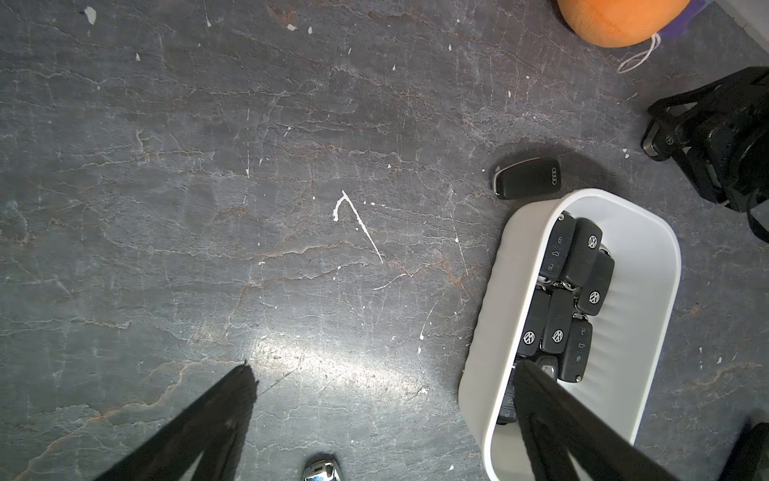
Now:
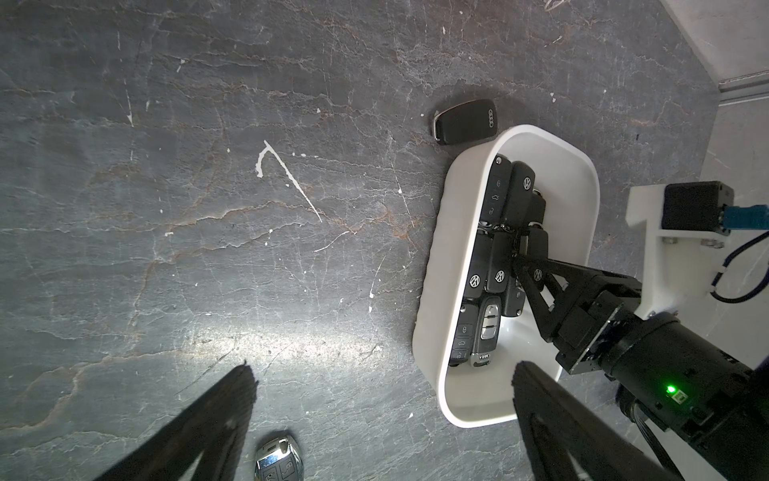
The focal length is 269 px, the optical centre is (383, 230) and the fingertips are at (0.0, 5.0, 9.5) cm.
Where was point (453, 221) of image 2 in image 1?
[510, 273]
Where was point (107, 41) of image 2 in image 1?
[241, 115]
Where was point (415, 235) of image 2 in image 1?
[469, 283]
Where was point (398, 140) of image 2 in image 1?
[458, 192]
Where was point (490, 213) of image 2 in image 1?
[550, 269]
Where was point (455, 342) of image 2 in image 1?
[505, 398]
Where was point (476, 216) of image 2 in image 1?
[535, 271]
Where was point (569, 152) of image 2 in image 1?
[644, 218]
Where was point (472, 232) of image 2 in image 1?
[529, 286]
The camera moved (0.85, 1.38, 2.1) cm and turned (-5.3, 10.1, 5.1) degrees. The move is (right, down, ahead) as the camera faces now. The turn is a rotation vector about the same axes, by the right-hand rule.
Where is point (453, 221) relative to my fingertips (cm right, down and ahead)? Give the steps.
In image 1: (510, 273)
Lens distortion: small, but non-square pixels can throw off triangulation
Depth ≈ 23.0 cm
Right of the camera = (x − centre x) × depth ÷ focal length = (453 − 383) × 23.0 ÷ 269 = 6.0 cm
Down from the camera = (y − centre y) × depth ÷ focal length = (221 − 230) × 23.0 ÷ 269 = -0.8 cm
From the fingertips = (right, down, depth) − fingertips = (6.0, -0.8, 23.0) − (0.0, 5.0, 9.5) = (6.0, -5.8, 13.5) cm
Between the fingers? no
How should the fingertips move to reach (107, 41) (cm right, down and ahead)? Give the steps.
In image 1: (241, 115)
Lens distortion: small
Without the rotation = (241, 115) rotated by (5.3, -10.1, -5.1) degrees = (151, 85)
Parallax in x = 151 − 107 = 44 px
Pixels from centre = 151 − 383 = -232 px
Depth = (focal length × move right − pixels from centre × move ahead) ÷ parallax = (269 × 0.85 − (-232) × 2.1) ÷ 44 = (228.65 − (-487.2)) ÷ 44 = 715.85 ÷ 44 = 16.3 cm
Right of the camera ≈ -16.8 cm
Down from the camera ≈ -10.7 cm
From the fingertips = (right, down, depth) − fingertips = (-16.8, -10.7, 16.3) − (0.0, 5.0, 9.5) = (-16.8, -15.7, 6.8) cm
Between the fingers? no
